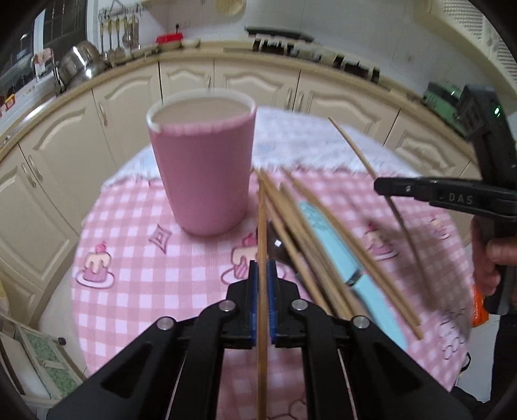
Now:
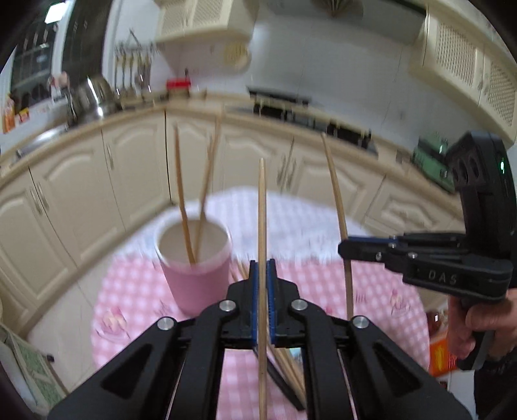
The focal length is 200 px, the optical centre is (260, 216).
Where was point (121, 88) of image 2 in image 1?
[108, 51]
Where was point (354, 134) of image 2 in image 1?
[363, 70]
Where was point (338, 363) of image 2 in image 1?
on the gripper
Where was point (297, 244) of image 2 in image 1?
[323, 152]
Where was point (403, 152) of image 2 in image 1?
[412, 95]
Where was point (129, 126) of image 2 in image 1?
[120, 80]
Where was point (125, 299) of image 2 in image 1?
[112, 230]
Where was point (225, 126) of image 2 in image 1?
[224, 65]
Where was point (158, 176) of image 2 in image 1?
hidden
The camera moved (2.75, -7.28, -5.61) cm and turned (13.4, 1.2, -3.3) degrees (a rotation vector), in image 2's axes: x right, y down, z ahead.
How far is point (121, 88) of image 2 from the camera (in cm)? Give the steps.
Same point in image 1: (108, 51)
Lens distortion: too large to triangulate
Depth by eye: about 101.1 cm
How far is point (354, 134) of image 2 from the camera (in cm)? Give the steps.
Same point in image 1: (363, 70)
Lens distortion: too large to triangulate
Depth by eye: about 88.4 cm
